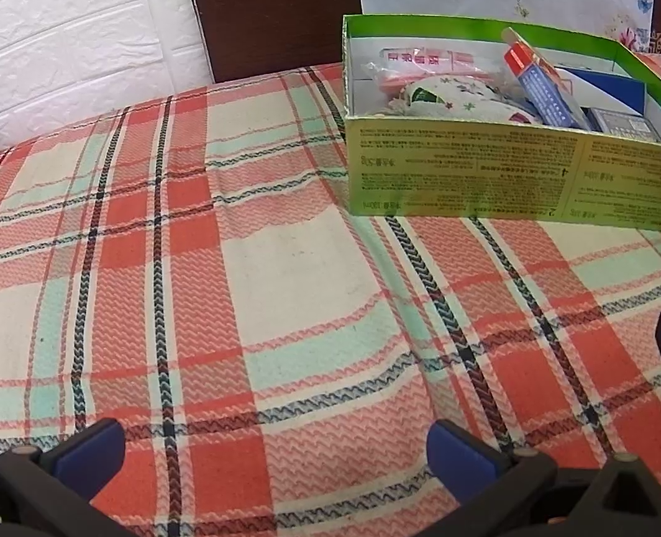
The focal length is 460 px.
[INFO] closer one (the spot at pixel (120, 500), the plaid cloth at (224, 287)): the spot at pixel (120, 500)
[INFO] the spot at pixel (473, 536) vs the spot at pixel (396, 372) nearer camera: the spot at pixel (473, 536)
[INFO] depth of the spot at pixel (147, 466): 18 centimeters
